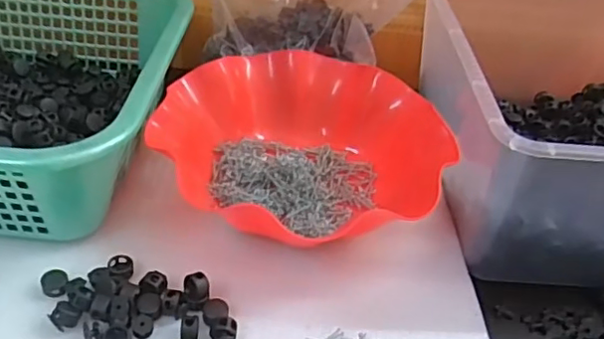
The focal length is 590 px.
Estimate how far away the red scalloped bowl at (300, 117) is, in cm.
48.1
